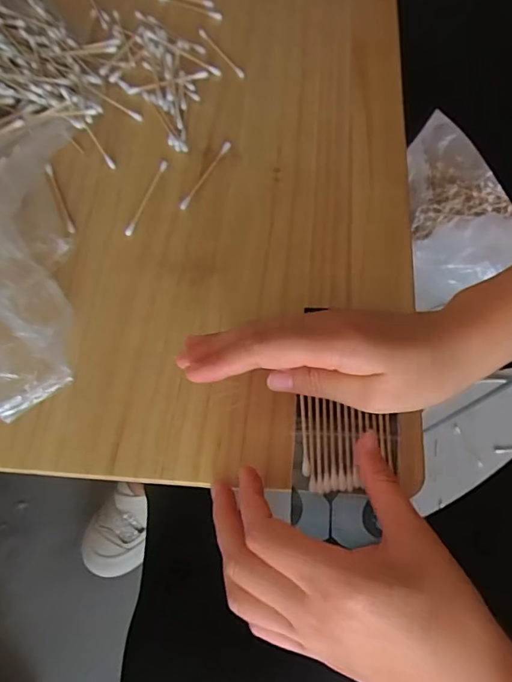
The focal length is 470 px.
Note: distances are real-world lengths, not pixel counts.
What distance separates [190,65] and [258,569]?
402 millimetres

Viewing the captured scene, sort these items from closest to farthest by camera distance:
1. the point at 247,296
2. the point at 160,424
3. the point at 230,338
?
the point at 230,338, the point at 160,424, the point at 247,296

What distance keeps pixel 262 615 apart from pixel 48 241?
28.2 cm

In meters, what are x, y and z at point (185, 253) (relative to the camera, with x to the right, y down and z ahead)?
(-0.051, -0.065, 0.344)

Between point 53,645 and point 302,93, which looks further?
point 53,645

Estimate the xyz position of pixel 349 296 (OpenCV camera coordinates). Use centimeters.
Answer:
(6.4, -3.0, 32.0)

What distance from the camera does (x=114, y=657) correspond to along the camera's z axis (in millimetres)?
707

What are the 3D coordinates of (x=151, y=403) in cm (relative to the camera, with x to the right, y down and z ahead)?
(-6.8, 4.0, 30.2)

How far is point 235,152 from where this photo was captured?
1.229 ft

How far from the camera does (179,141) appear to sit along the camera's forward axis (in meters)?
0.375

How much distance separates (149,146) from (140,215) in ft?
0.223

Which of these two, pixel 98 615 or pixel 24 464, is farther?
pixel 98 615

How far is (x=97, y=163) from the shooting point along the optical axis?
379 mm

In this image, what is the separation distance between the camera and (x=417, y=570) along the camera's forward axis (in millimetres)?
214

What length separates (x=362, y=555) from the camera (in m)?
0.216

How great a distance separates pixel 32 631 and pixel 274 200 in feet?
2.439

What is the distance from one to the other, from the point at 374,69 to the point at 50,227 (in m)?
0.308

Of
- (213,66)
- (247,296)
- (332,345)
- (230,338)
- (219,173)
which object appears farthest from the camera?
(213,66)

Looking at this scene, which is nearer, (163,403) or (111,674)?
(163,403)

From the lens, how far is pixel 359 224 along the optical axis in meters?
0.344

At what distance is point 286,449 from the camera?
0.945 feet

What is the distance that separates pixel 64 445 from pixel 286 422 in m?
0.140

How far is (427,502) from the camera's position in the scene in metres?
0.752
